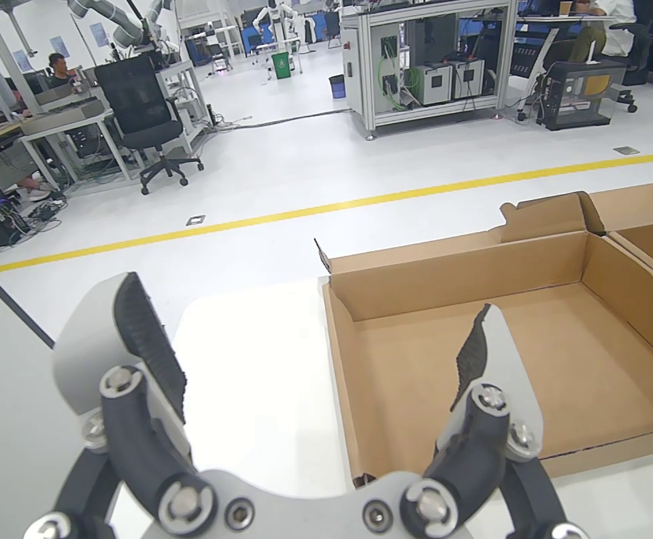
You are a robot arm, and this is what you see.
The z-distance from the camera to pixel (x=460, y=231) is 1.75 metres.
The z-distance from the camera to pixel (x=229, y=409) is 0.34 metres.
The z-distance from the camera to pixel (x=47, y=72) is 3.44 metres.
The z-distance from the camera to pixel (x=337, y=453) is 0.29 metres.
